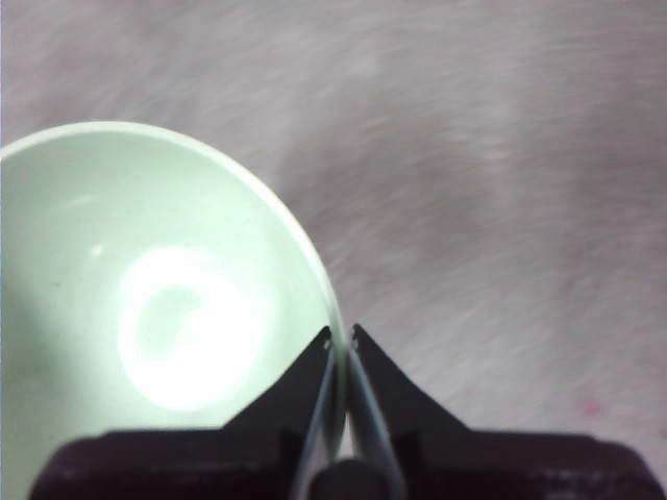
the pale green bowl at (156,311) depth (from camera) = 176 mm.
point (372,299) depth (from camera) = 279 mm.
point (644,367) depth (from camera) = 251 mm.
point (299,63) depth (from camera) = 318 mm.
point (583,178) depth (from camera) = 274 mm.
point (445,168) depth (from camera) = 287 mm.
